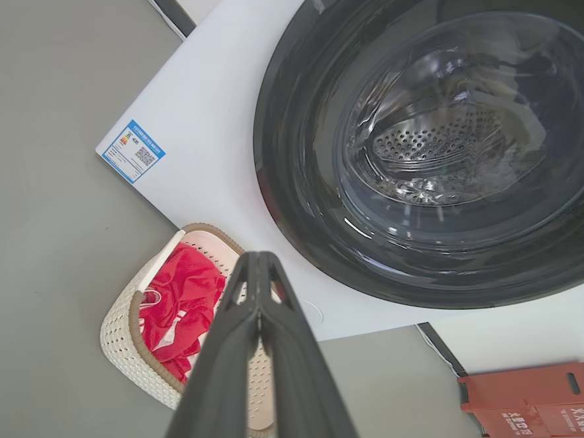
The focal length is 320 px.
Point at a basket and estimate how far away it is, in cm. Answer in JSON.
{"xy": [127, 352], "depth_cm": 38.8}
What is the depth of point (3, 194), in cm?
45.4
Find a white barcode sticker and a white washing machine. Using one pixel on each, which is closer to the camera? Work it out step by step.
White barcode sticker: pixel (133, 152), depth ≈ 54.3 cm
White washing machine: pixel (421, 135), depth ≈ 43.1 cm
Compare the depths: 43.1 < 54.3
Answer: white washing machine
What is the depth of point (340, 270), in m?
0.533
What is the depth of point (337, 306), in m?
0.643
